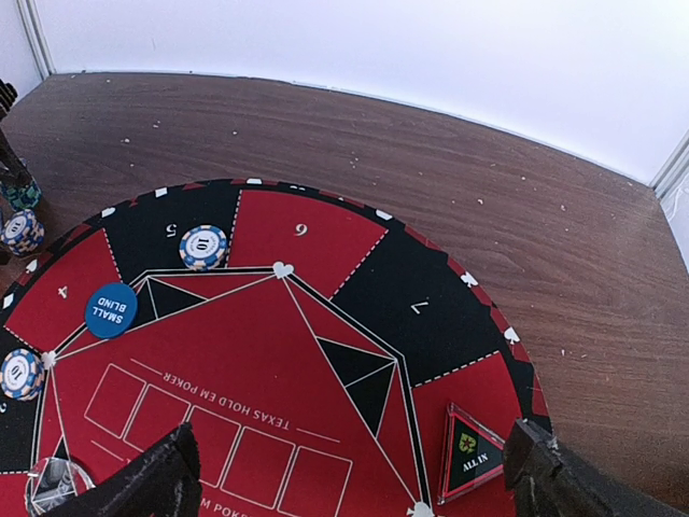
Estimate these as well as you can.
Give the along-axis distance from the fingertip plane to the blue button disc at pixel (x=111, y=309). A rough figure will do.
Roughly 14 cm ahead of the tips.

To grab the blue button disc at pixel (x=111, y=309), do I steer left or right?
Left, judging by the image.

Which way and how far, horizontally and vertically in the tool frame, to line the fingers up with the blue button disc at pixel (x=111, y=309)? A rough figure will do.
Move the gripper 19 cm left and 5 cm down.

